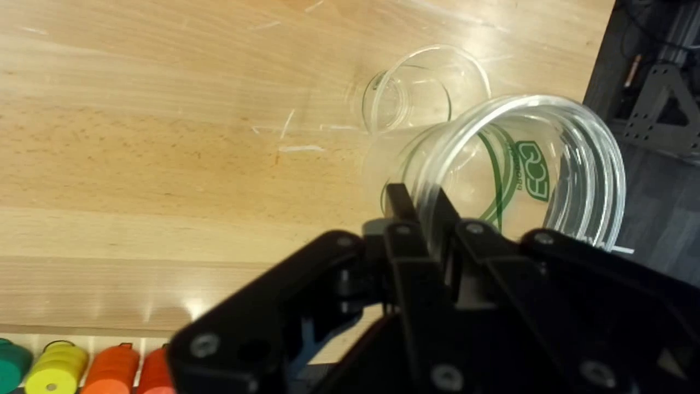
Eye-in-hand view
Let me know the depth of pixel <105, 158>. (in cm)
About 32.6 cm.

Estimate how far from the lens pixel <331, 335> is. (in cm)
About 11.6 cm.

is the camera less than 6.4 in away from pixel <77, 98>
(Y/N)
N.

